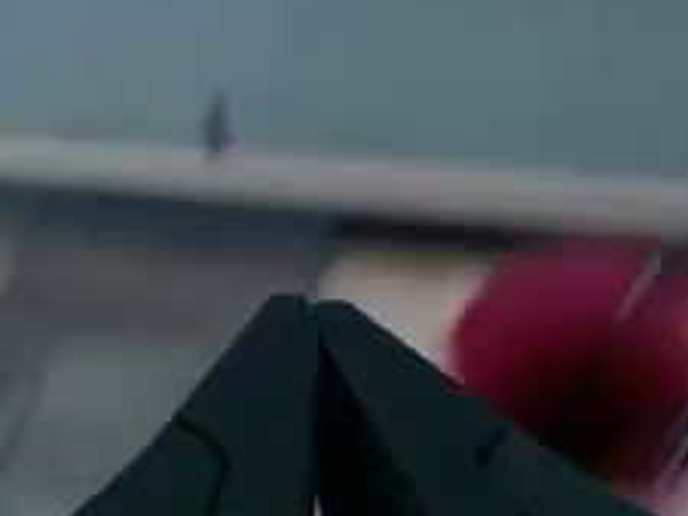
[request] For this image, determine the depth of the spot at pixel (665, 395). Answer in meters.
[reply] 0.289 meters or so.
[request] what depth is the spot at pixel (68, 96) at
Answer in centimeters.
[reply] That's 171.4 centimeters.
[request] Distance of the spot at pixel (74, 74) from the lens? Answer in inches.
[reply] Approximately 68.4 inches.
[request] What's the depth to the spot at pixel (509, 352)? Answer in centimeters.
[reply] Depth: 30.4 centimeters.
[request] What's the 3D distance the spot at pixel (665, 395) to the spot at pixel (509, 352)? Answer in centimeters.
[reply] approx 4.3 centimeters
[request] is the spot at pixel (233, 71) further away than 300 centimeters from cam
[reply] no
